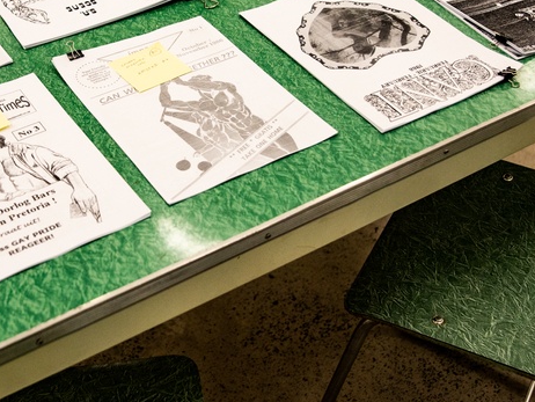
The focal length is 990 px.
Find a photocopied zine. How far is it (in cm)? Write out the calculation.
Location: (380, 50)
Edge pixels: (241, 13), (503, 80)
Size in pixels = sqrt((503 - 241)^2 + (80 - 13)^2) = 270 px
True size: about 31.6 cm
Depth = focal length * true size / size in pixels = 990 * 31.6 / 270 = 115.9 cm
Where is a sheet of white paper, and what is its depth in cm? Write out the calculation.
Location: (192, 109)
Edge pixels: (53, 65), (323, 139)
Size in pixels = sqrt((323 - 53)^2 + (139 - 65)^2) = 280 px
True size: about 30.4 cm
Depth = focal length * true size / size in pixels = 990 * 30.4 / 280 = 107.5 cm
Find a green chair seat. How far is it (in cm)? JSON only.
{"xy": [519, 273], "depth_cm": 120.6}
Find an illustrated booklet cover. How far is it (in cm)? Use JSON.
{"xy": [4, 185], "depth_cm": 100.7}
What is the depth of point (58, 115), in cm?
108.5
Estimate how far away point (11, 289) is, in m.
0.915
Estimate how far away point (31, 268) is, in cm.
93.0
